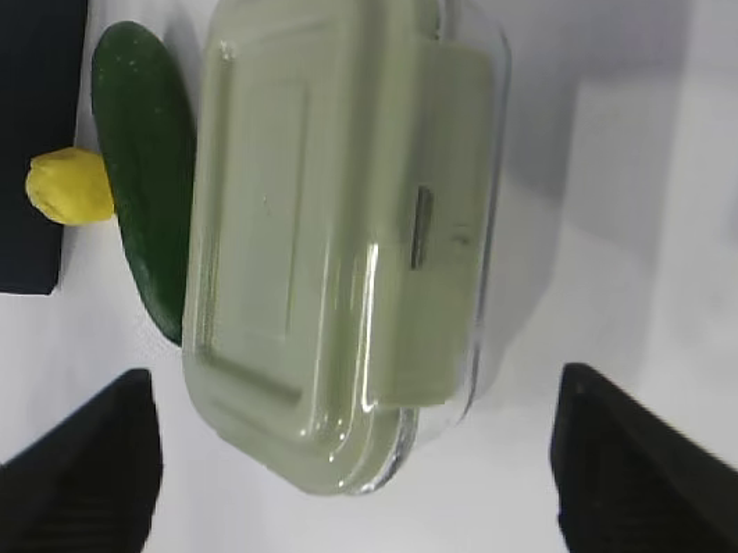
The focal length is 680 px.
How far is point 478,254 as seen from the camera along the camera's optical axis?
0.199 meters

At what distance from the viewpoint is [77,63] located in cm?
46.8

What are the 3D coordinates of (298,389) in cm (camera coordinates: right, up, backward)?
(-2.0, -3.3, -19.6)

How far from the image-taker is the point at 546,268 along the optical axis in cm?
19.9

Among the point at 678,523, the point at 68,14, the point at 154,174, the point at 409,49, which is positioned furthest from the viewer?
the point at 68,14

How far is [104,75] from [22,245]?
179mm

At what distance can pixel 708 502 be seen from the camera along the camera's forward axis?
0.257 feet

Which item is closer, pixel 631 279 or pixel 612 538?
pixel 612 538

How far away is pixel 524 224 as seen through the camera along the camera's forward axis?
0.205 metres

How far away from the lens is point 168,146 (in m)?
0.334

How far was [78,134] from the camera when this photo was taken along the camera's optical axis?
0.481 m

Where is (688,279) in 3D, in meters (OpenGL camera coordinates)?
(0.078, -0.001, -0.169)

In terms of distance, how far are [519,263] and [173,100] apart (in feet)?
0.721

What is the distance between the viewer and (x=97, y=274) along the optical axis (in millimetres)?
456

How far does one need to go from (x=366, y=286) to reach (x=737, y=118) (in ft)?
0.319

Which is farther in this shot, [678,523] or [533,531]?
[533,531]

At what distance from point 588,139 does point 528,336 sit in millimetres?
59

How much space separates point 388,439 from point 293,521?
0.123 meters

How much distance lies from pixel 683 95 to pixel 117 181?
0.878 feet

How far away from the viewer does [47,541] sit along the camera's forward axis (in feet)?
0.266

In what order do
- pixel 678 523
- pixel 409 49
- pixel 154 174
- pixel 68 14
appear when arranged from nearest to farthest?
pixel 678 523
pixel 409 49
pixel 154 174
pixel 68 14

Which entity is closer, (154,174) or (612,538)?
(612,538)

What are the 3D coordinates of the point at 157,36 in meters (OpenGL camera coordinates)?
(-0.121, 0.137, -0.389)
